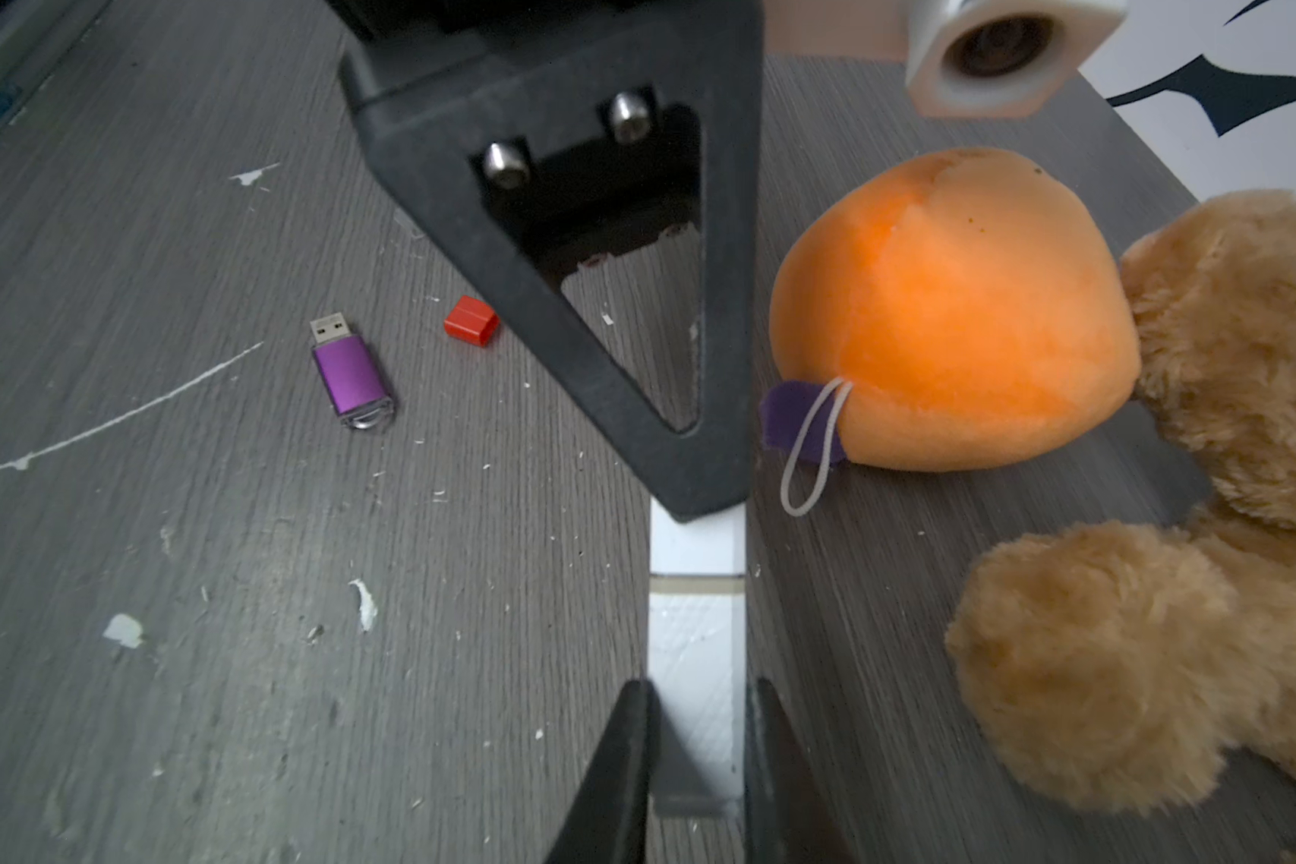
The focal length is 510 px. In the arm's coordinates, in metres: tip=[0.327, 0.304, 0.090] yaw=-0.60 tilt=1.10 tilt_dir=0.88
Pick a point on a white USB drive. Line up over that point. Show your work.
White USB drive: at (695, 640)
Where the gripper would land: (705, 703)
Gap right in the picture ≈ -0.004 m
Gap up in the picture ≈ 0.008 m
Picture right, in the arm's axes = (cos(yaw), sin(yaw)) = (cos(-0.60), sin(-0.60)) = (0.825, -0.565)
Picture up, in the arm's axes = (-sin(yaw), cos(yaw)) = (0.565, 0.825)
Move = gap right * picture right + gap up * picture up = -0.004 * (0.825, -0.565) + 0.008 * (0.565, 0.825) = (0.001, 0.009) m
Target = tip + move = (0.327, 0.304) + (0.001, 0.009) = (0.328, 0.313) m
Distance to move = sqrt(0.001^2 + 0.009^2) = 0.009 m
Lined up before the move (within 0.02 m)? 0.009 < 0.02, so yes
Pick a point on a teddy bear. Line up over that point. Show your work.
Teddy bear: at (1222, 506)
Where the gripper would land: (705, 703)
Gap right in the picture ≈ 0.200 m
Gap up in the picture ≈ 0.073 m
Picture right, in the arm's axes = (cos(yaw), sin(yaw)) = (cos(-0.60), sin(-0.60)) = (0.825, -0.565)
Picture up, in the arm's axes = (-sin(yaw), cos(yaw)) = (0.565, 0.825)
Move = gap right * picture right + gap up * picture up = 0.200 * (0.825, -0.565) + 0.073 * (0.565, 0.825) = (0.206, -0.053) m
Target = tip + move = (0.327, 0.304) + (0.206, -0.053) = (0.533, 0.251) m
Distance to move = sqrt(0.206^2 + (-0.053)^2) = 0.213 m
Lined up before the move (within 0.02 m)? 0.213 >= 0.02, so no
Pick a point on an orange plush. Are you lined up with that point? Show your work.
Orange plush: at (947, 308)
Where the gripper would land: (705, 703)
Gap right in the picture ≈ 0.065 m
Gap up in the picture ≈ 0.093 m
Picture right, in the arm's axes = (cos(yaw), sin(yaw)) = (cos(-0.60), sin(-0.60)) = (0.825, -0.565)
Picture up, in the arm's axes = (-sin(yaw), cos(yaw)) = (0.565, 0.825)
Move = gap right * picture right + gap up * picture up = 0.065 * (0.825, -0.565) + 0.093 * (0.565, 0.825) = (0.106, 0.040) m
Target = tip + move = (0.327, 0.304) + (0.106, 0.040) = (0.433, 0.344) m
Distance to move = sqrt(0.106^2 + 0.040^2) = 0.113 m
Lined up (within 0.02 m)? 0.113 >= 0.02, so no
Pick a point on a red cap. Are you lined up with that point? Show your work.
Red cap: at (471, 322)
Where the gripper would land: (705, 703)
Gap right in the picture ≈ -0.087 m
Gap up in the picture ≈ 0.134 m
Picture right, in the arm's axes = (cos(yaw), sin(yaw)) = (cos(-0.60), sin(-0.60)) = (0.825, -0.565)
Picture up, in the arm's axes = (-sin(yaw), cos(yaw)) = (0.565, 0.825)
Move = gap right * picture right + gap up * picture up = -0.087 * (0.825, -0.565) + 0.134 * (0.565, 0.825) = (0.004, 0.160) m
Target = tip + move = (0.327, 0.304) + (0.004, 0.160) = (0.331, 0.464) m
Distance to move = sqrt(0.004^2 + 0.160^2) = 0.160 m
Lined up (within 0.02 m)? 0.160 >= 0.02, so no
